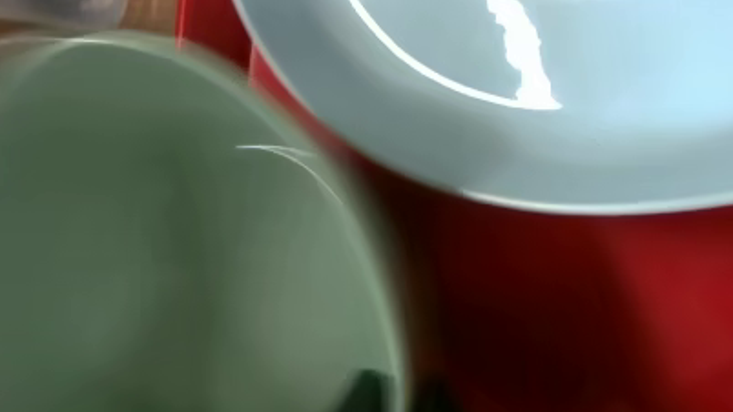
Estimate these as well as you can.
**Question:** how far away is the point at (374, 146) from the point at (400, 192)
(in millimetres) Digits only.
**Answer:** 20

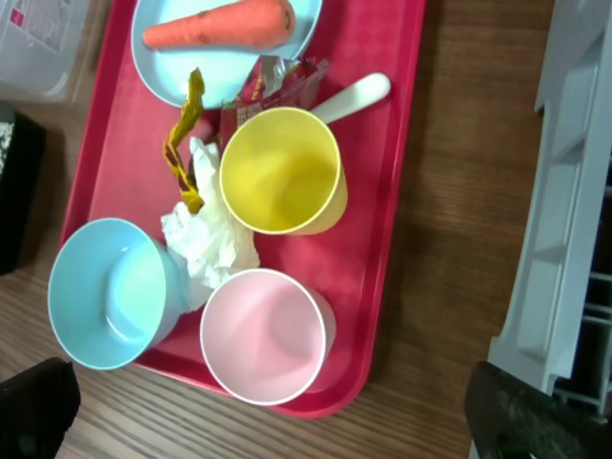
**Question:** how far away is the point at (12, 435) from the point at (282, 356)
(in millimetres) Digits only.
**Answer:** 237

